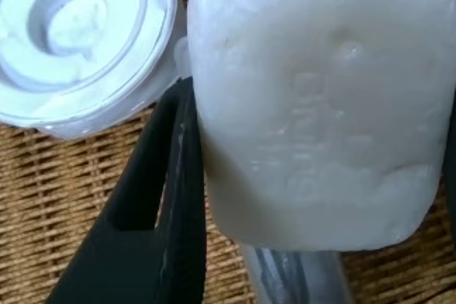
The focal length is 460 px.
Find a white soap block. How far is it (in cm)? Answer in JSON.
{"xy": [327, 6], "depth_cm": 9.5}
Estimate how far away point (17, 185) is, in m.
0.214
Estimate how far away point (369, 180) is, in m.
0.116
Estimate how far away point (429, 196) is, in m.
0.121
